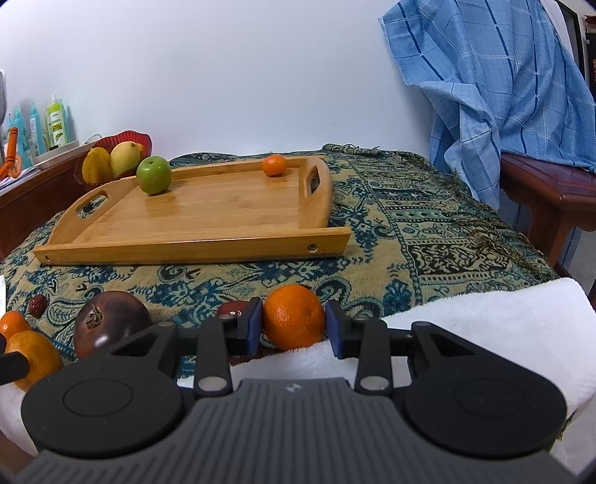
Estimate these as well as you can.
The surface at 407,33 has a depth from the camera of 21.4 inches.
The surface at 446,80 is farther from the camera than the surface at 326,175 by 9.0 inches.
The estimated depth of the surface at 59,292 from the camera is 8.3 inches.
The surface at 137,316 appears at a camera distance of 6.0 inches.
Of the surface at 450,24 and the surface at 271,373, the camera is farther from the surface at 450,24.
